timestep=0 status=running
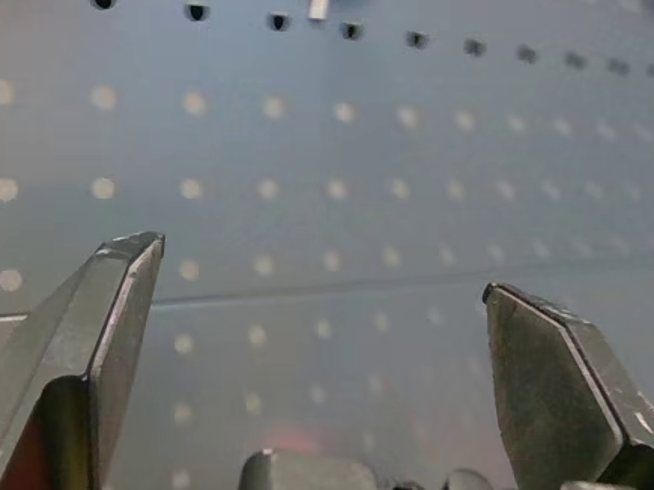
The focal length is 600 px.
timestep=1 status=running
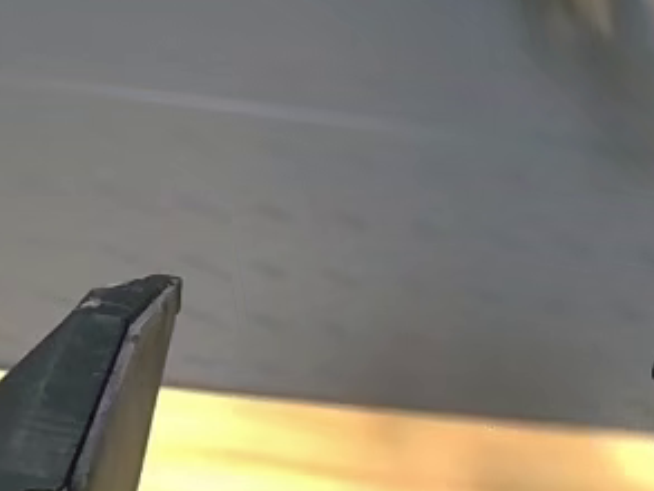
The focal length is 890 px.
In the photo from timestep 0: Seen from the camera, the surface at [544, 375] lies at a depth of 4.2 in.
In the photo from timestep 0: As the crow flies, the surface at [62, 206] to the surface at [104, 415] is 3.7 in.
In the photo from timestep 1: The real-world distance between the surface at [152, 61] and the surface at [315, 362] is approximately 5.0 in.
